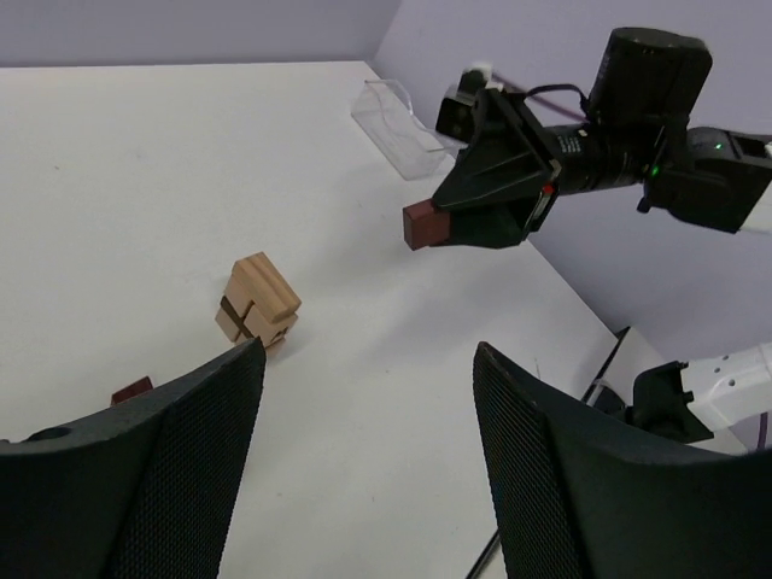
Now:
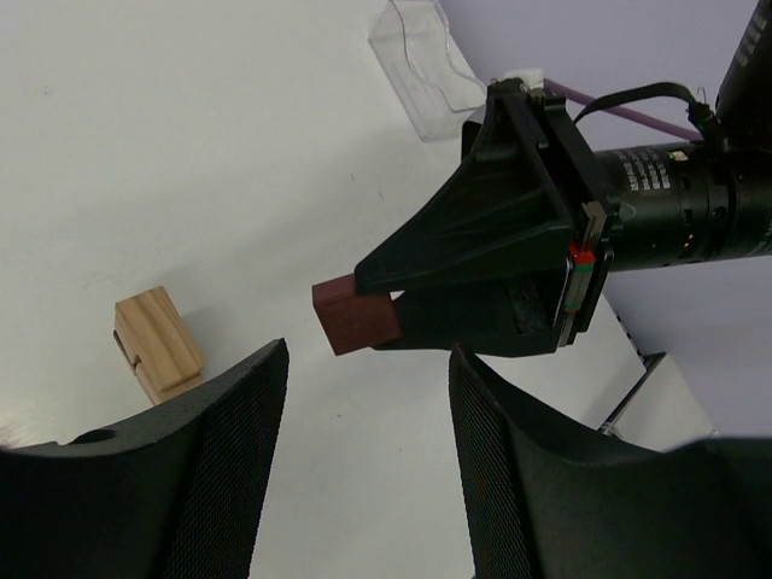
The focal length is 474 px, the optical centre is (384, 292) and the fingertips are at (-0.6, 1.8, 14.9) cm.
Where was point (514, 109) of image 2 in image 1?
[498, 98]
